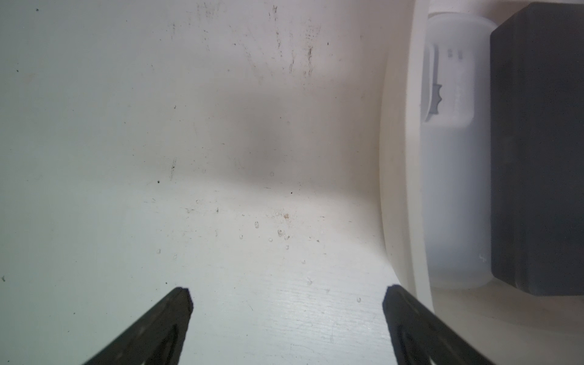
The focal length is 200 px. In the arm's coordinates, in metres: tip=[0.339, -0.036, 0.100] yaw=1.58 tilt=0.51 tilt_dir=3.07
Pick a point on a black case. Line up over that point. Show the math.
Black case: at (526, 251)
Spot straight below the gripper: (285, 244)
Error right in the image ≈ 0.170 m
Error up in the image ≈ 0.004 m
Image right, in the arm's axes = (cos(yaw), sin(yaw)) = (cos(1.58), sin(1.58)) = (-0.009, 1.000)
Image up, in the arm's axes = (-sin(yaw), cos(yaw)) = (-1.000, -0.009)
Move = error right × image right + error up × image up = 0.170 × (-0.009, 1.000) + 0.004 × (-1.000, -0.009) = (-0.006, 0.170) m
Target = tip + move = (0.339, -0.036) + (-0.006, 0.170) = (0.333, 0.134) m
Distance to move = √((-0.006)² + 0.170²) = 0.170 m
Lined up to begin with (within 0.02 m)? 0.170 ≥ 0.02, so no
